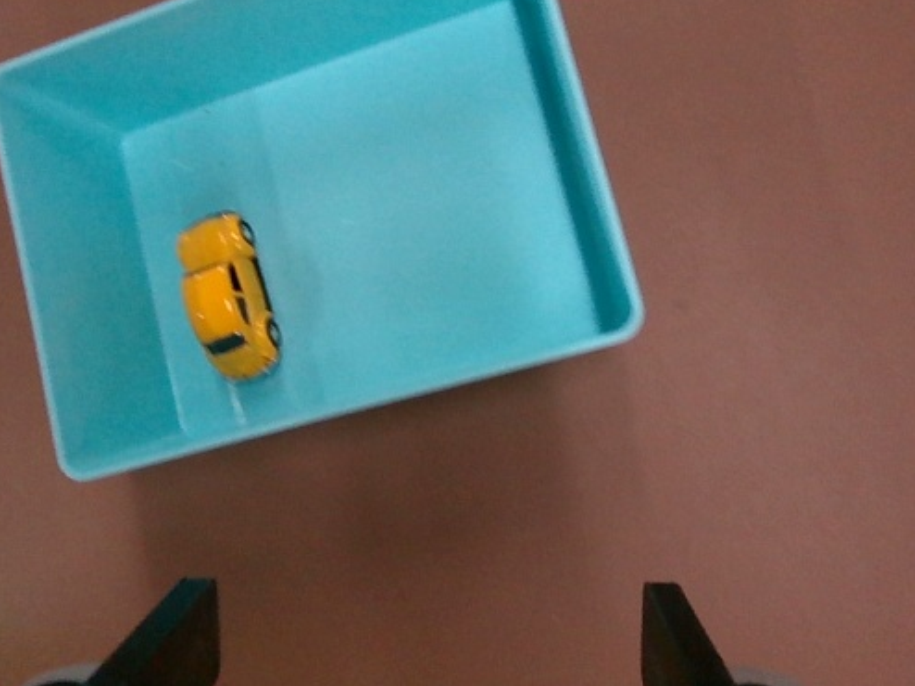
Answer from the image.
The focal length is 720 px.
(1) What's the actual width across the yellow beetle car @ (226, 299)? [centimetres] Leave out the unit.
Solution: 4.9
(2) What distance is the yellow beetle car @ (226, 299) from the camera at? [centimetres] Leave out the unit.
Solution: 43.2
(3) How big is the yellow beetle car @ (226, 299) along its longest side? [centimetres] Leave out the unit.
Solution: 10.2
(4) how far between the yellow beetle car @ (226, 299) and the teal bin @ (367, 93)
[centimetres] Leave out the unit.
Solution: 15.8
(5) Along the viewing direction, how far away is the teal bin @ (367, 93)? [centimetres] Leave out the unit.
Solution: 45.9
